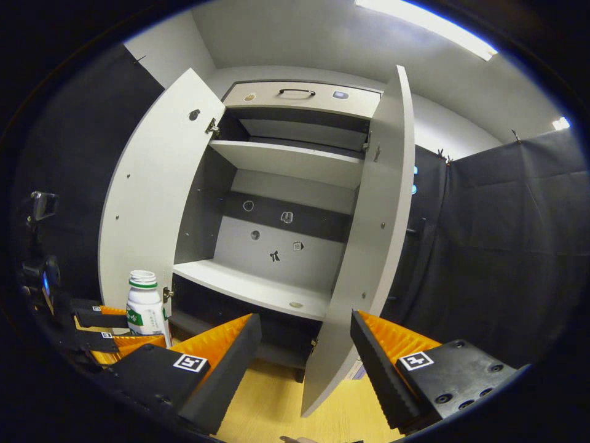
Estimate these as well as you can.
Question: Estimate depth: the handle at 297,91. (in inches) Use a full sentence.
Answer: Along the camera's viewing axis, the handle at 297,91 is 19.0 inches out.

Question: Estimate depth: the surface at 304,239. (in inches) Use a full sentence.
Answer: Along the camera's viewing axis, the surface at 304,239 is 28.3 inches out.

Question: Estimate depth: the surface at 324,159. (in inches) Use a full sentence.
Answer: Along the camera's viewing axis, the surface at 324,159 is 19.6 inches out.

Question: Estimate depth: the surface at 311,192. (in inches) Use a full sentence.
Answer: Along the camera's viewing axis, the surface at 311,192 is 28.6 inches out.

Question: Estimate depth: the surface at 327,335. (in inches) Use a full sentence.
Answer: Along the camera's viewing axis, the surface at 327,335 is 13.6 inches out.

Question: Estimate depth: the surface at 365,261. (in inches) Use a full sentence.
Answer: Along the camera's viewing axis, the surface at 365,261 is 10.3 inches out.

